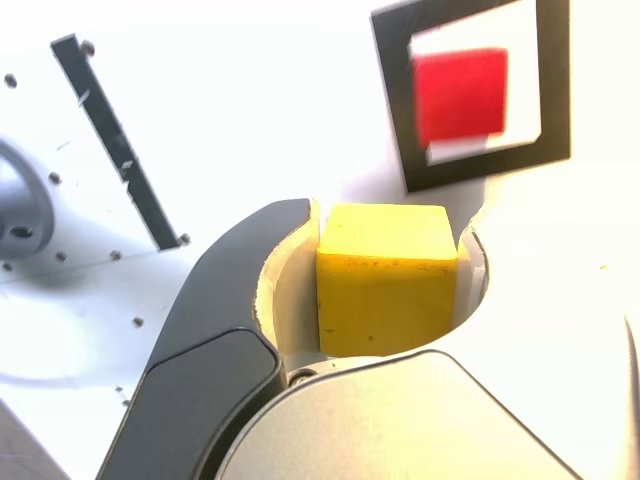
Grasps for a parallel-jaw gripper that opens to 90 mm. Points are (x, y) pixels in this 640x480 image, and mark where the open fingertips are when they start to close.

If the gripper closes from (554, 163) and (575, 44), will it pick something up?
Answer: No

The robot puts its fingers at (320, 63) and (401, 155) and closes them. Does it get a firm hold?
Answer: No

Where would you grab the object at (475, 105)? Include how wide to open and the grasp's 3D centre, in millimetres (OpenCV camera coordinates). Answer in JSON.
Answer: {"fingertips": [[396, 107], [522, 89]], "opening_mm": 67, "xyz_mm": [78, -79, 216]}

